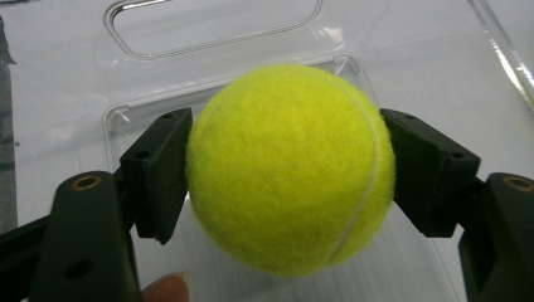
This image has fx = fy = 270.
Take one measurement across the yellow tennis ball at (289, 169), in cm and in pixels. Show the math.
Physical size ≈ 6.8 cm
Edges: (190, 193), (390, 146)
Apparent size = √((390 − 190)² + (193 − 146)²) = 205 px
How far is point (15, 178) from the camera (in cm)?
14.3
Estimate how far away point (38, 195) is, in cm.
14.1
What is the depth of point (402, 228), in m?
0.14
